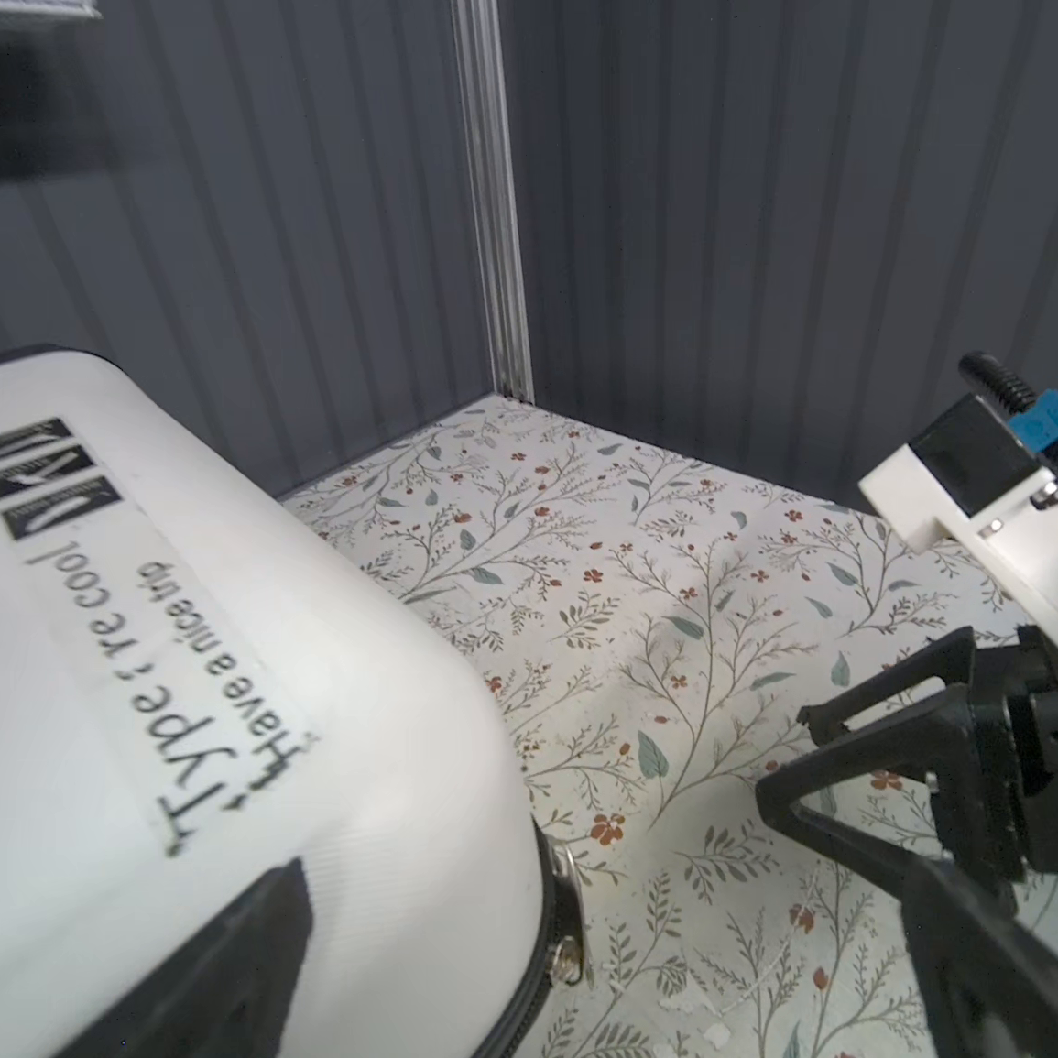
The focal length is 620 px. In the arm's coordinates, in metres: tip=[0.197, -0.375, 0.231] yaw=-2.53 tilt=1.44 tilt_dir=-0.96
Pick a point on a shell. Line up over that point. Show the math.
Shell: pixel (9, 664)
Going straight down, the gripper lands at: (600, 926)
Offset right in the image: about -0.132 m
Offset up in the image: about 0.054 m
Image right, in the arm's axes = (cos(yaw), sin(yaw)) = (cos(-2.53), sin(-2.53)) = (-0.819, -0.574)
Image up, in the arm's axes = (-sin(yaw), cos(yaw)) = (0.574, -0.819)
Move = offset right * image right + offset up * image up = -0.132 * (-0.819, -0.574) + 0.054 * (0.574, -0.819) = (0.139, 0.032) m
New position = tip + move = (0.197, -0.375) + (0.139, 0.032) = (0.336, -0.343) m
Length of the move = sqrt(0.139^2 + 0.032^2) = 0.143 m
Lined up already (within 0.02 m)? 0.143 >= 0.02, so no
